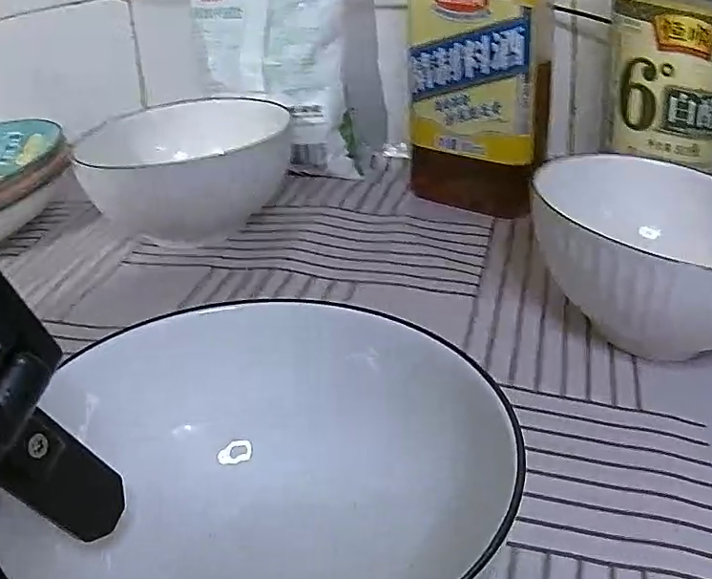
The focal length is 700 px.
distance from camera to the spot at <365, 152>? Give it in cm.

47.2 centimeters

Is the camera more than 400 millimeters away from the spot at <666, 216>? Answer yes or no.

no

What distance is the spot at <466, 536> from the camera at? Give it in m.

0.135 meters

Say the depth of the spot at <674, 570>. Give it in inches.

7.3 inches

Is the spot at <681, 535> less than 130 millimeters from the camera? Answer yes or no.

no

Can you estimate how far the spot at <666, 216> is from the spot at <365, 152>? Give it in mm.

215 millimeters

